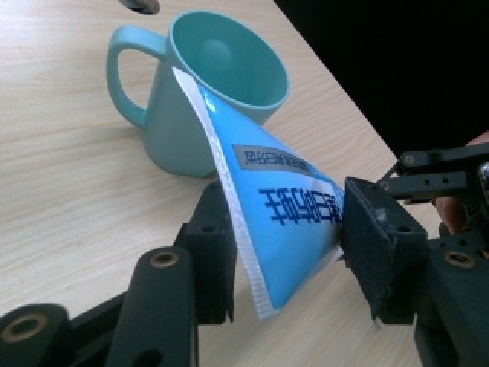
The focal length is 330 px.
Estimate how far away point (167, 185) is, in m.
0.260
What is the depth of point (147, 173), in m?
0.256
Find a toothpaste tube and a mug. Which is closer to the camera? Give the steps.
Toothpaste tube: at (283, 198), depth ≈ 8.7 cm
Mug: at (210, 46), depth ≈ 25.2 cm
Comparison: 8.7 < 25.2
Answer: toothpaste tube
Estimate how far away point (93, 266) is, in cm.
20.5
